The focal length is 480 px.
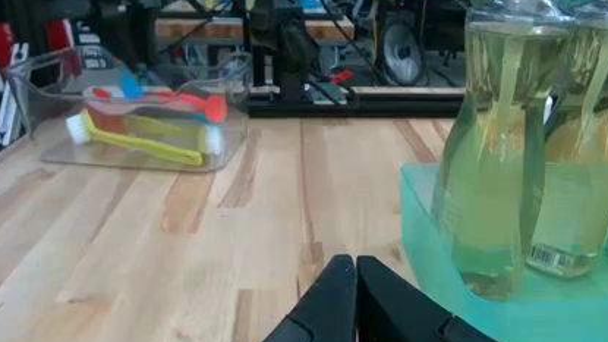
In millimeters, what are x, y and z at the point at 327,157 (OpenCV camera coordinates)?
(29, -15, 590)

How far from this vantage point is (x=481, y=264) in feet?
1.03

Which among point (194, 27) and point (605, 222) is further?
point (194, 27)

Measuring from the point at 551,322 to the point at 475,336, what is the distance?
0.20 meters

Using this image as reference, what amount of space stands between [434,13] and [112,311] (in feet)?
16.64

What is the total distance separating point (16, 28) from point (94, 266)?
442 mm

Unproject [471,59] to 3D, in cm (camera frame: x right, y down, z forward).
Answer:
(10.3, -6.8, 29.6)

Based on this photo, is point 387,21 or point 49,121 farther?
point 387,21

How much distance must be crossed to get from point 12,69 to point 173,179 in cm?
23.4

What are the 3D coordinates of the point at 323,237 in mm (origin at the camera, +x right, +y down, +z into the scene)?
(17, 59, 424)

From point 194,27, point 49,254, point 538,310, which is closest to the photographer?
point 538,310

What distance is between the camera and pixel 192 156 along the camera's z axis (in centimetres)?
53.2

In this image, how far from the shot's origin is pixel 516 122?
11.52 inches

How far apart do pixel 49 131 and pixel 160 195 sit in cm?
16.8

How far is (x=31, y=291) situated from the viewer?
351 mm

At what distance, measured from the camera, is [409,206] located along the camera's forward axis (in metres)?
0.39

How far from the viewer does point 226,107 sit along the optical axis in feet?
1.74

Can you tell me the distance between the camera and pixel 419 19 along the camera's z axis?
493.0cm

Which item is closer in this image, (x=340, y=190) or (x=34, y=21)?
(x=340, y=190)

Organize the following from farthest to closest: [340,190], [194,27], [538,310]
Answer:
[194,27] → [340,190] → [538,310]

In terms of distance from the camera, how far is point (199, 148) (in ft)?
1.75

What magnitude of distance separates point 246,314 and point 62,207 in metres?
0.25

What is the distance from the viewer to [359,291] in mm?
87
